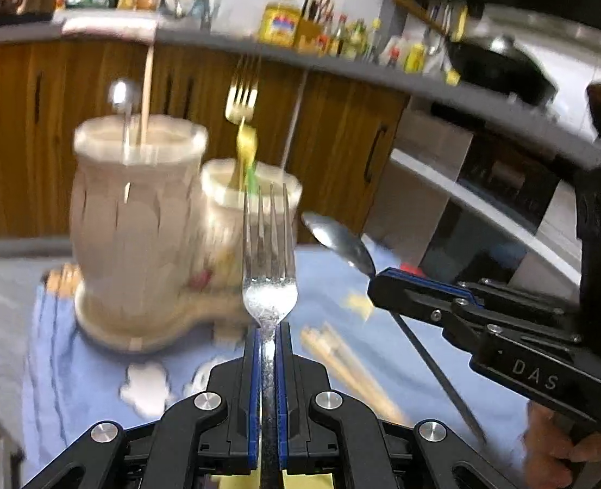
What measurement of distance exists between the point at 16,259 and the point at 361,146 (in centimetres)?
118.2

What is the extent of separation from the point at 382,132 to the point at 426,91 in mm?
169

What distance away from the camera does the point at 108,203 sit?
6.15 inches

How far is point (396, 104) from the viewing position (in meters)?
0.696

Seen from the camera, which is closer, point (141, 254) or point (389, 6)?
point (141, 254)

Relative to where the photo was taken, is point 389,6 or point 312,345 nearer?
point 312,345

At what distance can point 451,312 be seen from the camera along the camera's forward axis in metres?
0.144

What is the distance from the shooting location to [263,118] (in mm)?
1041

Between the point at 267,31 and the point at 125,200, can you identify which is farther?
the point at 267,31

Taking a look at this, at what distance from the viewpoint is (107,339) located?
19.4 cm

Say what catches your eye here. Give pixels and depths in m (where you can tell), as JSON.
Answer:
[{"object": "thin dark stick", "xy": [444, 378], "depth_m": 0.281}, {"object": "blue cloth", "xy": [186, 356], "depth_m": 0.232}, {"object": "shorter holder", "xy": [248, 188]}, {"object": "silver fork", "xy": [270, 270], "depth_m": 0.155}, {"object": "taller holder", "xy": [134, 215], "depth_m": 0.162}]

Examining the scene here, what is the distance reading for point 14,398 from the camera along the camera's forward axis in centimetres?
50.3

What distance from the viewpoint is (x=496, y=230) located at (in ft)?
1.667

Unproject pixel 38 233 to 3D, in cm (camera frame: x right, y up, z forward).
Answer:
(-86.1, 4.5, 86.1)

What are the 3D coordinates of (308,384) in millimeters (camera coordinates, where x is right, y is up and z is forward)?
(3, -40, 90)

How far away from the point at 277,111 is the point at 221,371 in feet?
3.510

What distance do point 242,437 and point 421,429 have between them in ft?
0.141

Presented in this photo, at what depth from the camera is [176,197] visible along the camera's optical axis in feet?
0.576
